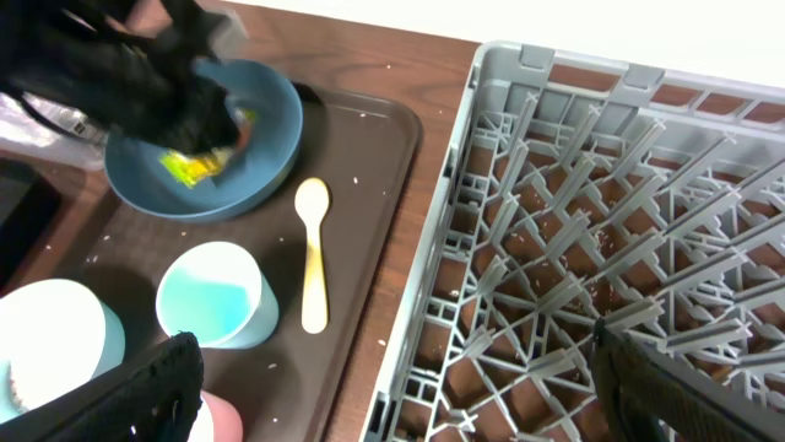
Query: Which side of the photo is the light blue cup @ <216, 302> not on, right or left?
Result: right
Query: After mirroring the image left-to-right, is the blue bowl @ <258, 96> on the left or right side?
Result: right
Query: In the picture, is moving to the light blue cup @ <216, 302> from the centre a move towards or away from the right edge?
Result: away from
